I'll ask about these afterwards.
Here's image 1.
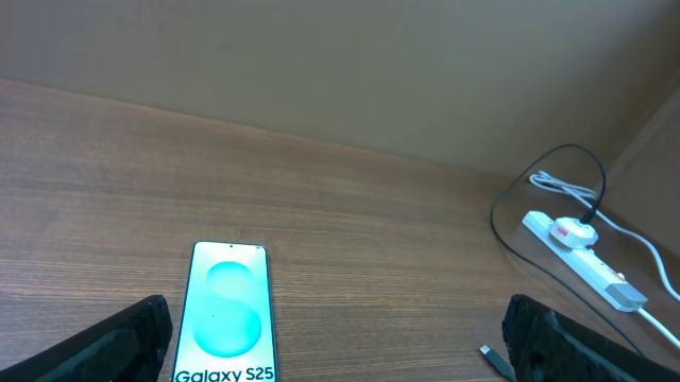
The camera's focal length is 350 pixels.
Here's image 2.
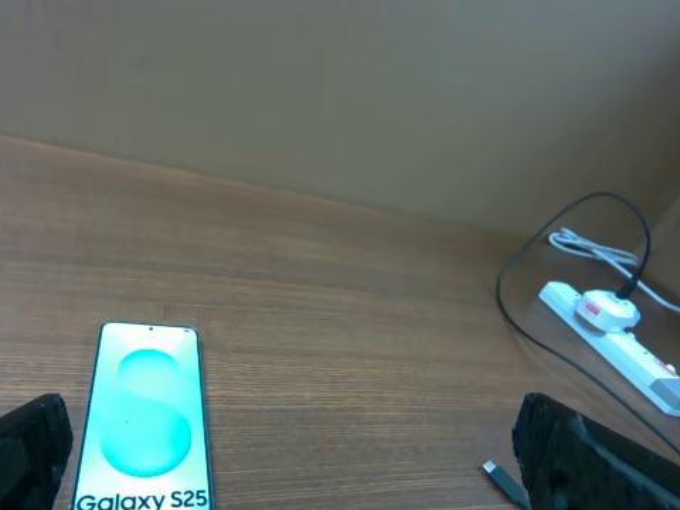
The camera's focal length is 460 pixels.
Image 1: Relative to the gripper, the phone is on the left.
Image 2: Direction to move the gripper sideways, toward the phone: left.
